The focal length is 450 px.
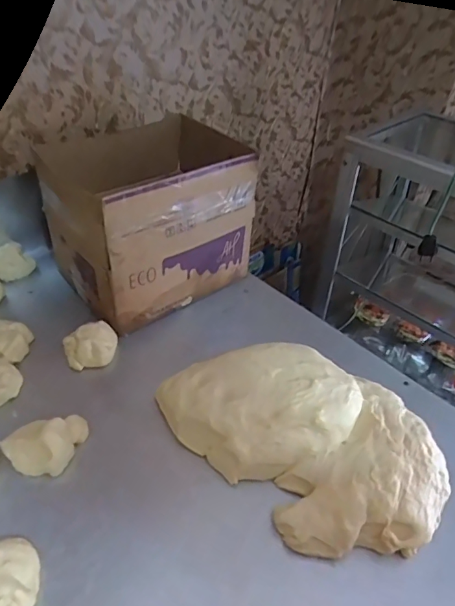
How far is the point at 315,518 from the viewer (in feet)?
1.891

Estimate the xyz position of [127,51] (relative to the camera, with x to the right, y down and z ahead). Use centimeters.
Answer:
(-21.1, -53.2, 95.4)

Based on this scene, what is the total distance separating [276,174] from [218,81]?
0.458m

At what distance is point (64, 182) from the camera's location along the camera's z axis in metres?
0.709

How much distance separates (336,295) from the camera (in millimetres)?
1346

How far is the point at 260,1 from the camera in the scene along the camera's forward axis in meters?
1.090

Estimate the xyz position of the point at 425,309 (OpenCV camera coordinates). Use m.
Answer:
(0.576, 0.018, 1.313)

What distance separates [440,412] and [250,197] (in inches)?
20.09

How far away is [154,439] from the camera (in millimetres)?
711

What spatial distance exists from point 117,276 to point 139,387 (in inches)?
7.99

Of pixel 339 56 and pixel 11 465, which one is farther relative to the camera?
pixel 339 56

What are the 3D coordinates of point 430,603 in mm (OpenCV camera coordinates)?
(246, 365, 549)

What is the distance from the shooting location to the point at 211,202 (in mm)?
820

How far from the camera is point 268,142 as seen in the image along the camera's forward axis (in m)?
1.406

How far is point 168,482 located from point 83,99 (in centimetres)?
77.8

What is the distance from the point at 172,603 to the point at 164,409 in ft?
0.842

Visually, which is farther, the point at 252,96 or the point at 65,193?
the point at 252,96

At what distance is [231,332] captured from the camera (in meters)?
0.930

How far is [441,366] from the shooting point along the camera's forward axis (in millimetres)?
1269

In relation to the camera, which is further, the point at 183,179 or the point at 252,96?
the point at 252,96

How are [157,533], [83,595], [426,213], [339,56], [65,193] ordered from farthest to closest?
[339,56], [426,213], [65,193], [157,533], [83,595]

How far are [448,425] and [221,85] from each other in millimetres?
933

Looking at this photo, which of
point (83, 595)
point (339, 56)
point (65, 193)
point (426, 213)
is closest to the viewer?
point (83, 595)
